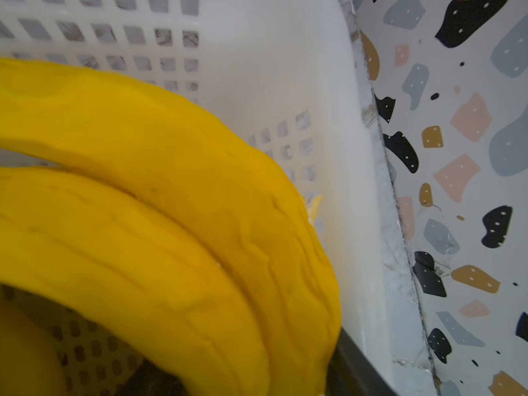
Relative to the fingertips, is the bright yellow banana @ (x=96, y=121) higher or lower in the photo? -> Higher
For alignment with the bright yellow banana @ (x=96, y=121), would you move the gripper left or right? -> Left
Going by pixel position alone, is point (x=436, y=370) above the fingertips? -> No
